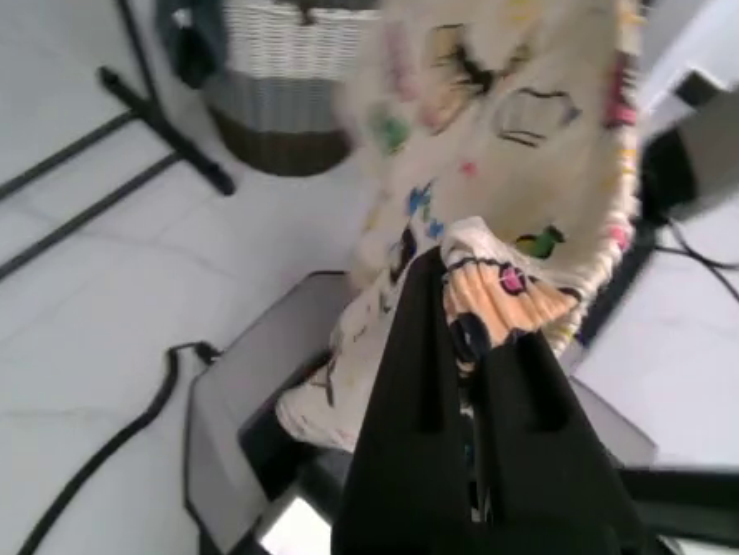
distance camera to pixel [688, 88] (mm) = 1417
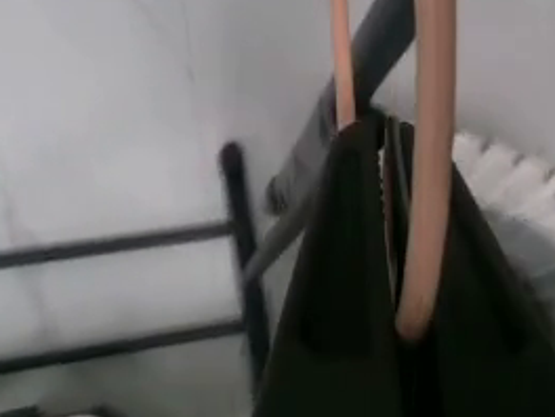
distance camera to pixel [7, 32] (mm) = 1044
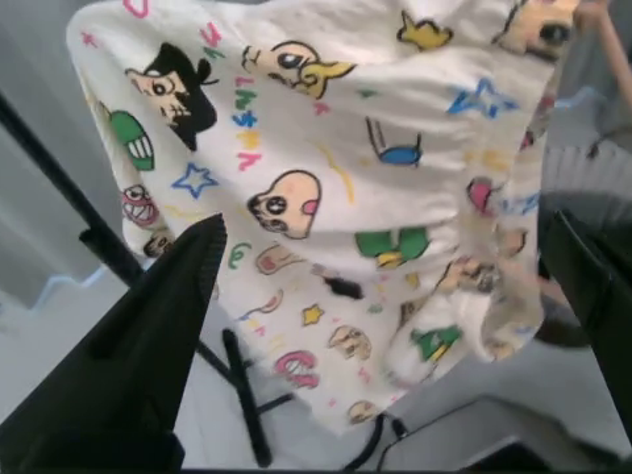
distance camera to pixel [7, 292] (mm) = 1408
